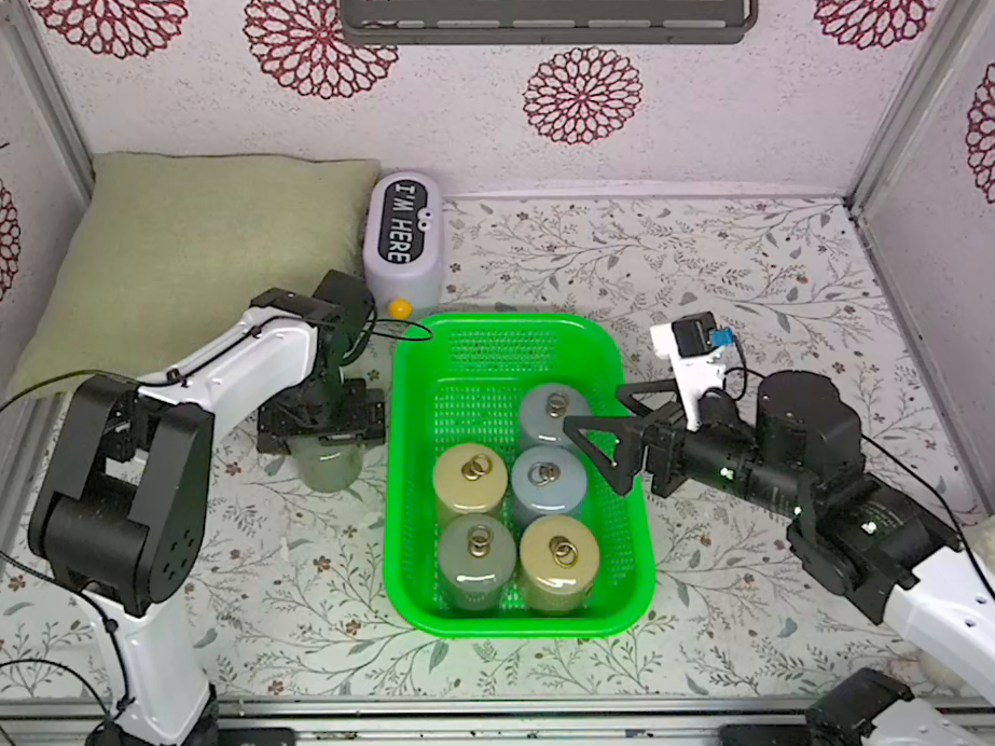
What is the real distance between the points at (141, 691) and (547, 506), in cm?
41.9
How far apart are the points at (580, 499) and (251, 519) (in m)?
0.375
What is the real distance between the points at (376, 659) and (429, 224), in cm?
52.5
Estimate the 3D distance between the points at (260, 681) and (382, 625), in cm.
13.2
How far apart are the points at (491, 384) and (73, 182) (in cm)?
70.3
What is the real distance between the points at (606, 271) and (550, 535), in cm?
46.1
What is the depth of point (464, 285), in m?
1.139
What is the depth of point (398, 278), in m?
1.028
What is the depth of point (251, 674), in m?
0.816
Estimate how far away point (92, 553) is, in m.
0.501
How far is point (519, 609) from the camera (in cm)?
85.4
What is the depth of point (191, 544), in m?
0.530
